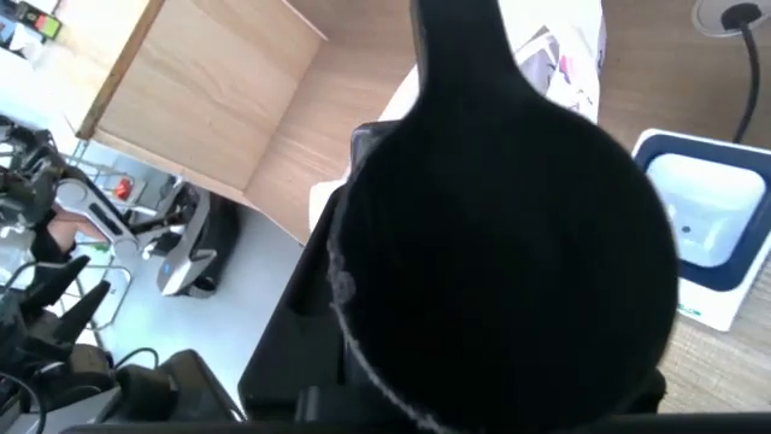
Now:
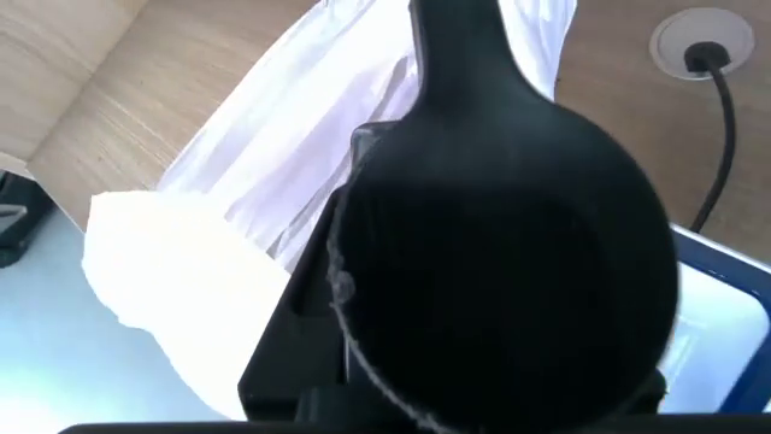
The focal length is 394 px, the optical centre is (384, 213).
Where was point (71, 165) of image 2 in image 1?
[273, 187]
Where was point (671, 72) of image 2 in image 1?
[709, 33]
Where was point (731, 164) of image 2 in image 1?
[768, 91]
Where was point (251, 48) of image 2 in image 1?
[386, 87]
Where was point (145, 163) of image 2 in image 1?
[320, 178]
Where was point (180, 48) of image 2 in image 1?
[332, 97]
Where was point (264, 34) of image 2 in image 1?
[390, 75]
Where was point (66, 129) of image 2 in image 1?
[266, 165]
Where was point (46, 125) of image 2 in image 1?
[252, 166]
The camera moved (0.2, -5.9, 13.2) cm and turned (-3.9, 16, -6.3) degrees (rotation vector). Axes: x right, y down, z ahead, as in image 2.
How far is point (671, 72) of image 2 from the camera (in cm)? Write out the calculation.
Match in image 1: (709, 33)
Lens distortion: small
Without the rotation = (709, 33) rotated by (3.9, -16, 6.3) degrees = (577, 60)
Disparity in x = 577 − 671 = -94 px
Pixels from centre = 577 − 384 = 193 px
Depth = (focal length × move right − pixels from centre × move ahead) ÷ disparity = (394 × 0.2 − 193 × 13.2) ÷ (-94) = (78.8 − 2547.6) ÷ (-94) = -2468.8 ÷ (-94) = 26.3 cm
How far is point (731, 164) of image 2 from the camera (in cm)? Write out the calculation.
Match in image 1: (768, 91)
Lens distortion: small
Without the rotation = (768, 91) rotated by (3.9, -16, 6.3) degrees = (610, 118)
Disparity in x = 610 − 731 = -121 px
Pixels from centre = 610 − 384 = 226 px
Depth = (focal length × move right − pixels from centre × move ahead) ÷ disparity = (394 × 0.2 − 226 × 13.2) ÷ (-121) = (78.8 − 2983.2) ÷ (-121) = -2904.4 ÷ (-121) = 24.0 cm
